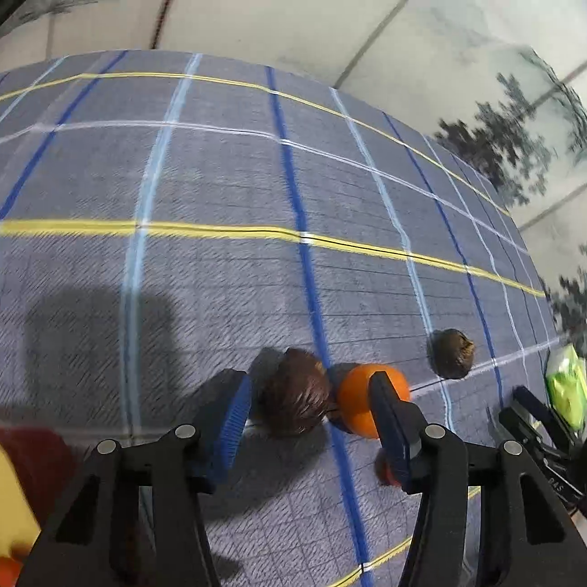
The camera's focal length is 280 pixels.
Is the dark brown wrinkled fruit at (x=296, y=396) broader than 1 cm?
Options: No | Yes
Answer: Yes
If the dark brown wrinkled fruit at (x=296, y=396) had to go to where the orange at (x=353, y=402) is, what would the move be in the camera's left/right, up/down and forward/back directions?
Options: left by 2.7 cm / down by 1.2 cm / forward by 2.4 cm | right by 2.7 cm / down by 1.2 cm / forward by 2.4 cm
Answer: right by 2.7 cm / down by 1.2 cm / forward by 2.4 cm
